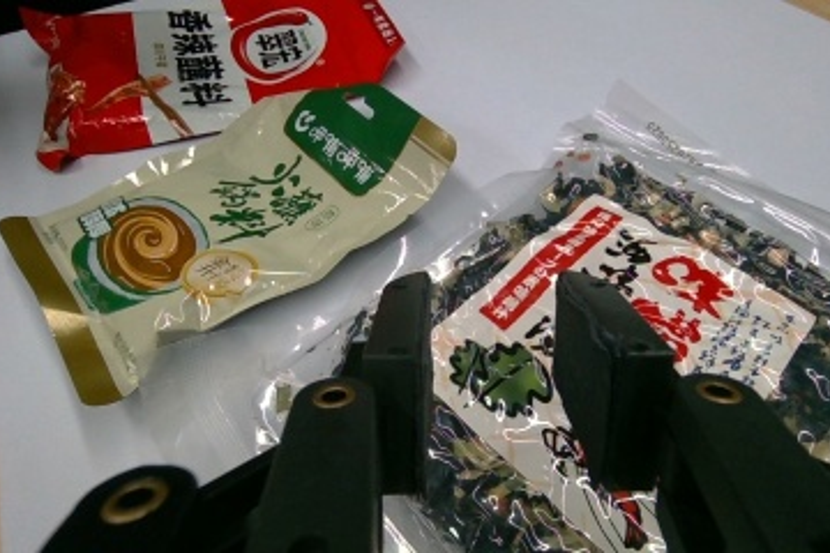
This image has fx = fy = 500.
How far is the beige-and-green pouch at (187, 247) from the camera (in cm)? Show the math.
True span ≈ 17.7 cm
Endpoints: (47, 315), (437, 127)
Span in the image = √((437 - 47)² + (315 - 127)²) = 433 px
Distance = focal length × true span / span in the image = 500 × 17.7 / 433 = 20.4 cm
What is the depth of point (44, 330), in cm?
21.0
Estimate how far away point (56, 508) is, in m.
0.169
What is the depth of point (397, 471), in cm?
7.7
